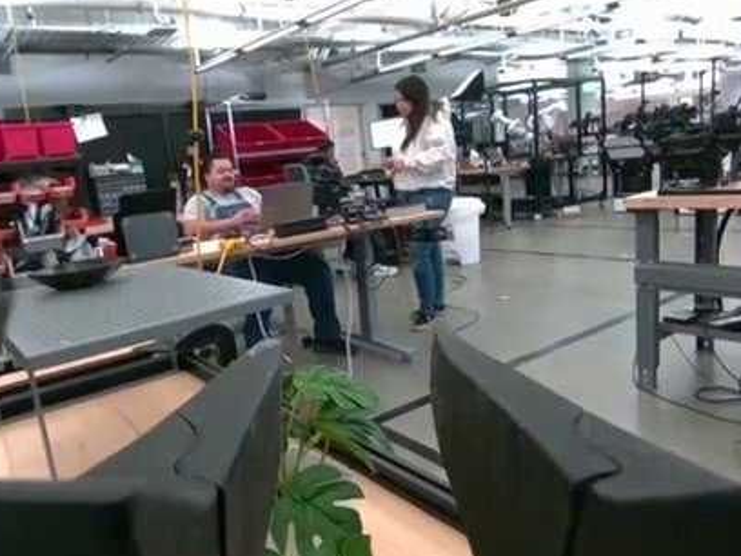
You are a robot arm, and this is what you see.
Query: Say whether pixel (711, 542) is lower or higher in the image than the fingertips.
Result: lower
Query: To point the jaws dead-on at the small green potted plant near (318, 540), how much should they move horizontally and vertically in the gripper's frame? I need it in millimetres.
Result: right by 4 mm, then down by 204 mm
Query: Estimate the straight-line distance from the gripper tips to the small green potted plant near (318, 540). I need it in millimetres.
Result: 256 mm
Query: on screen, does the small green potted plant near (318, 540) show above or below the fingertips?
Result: below
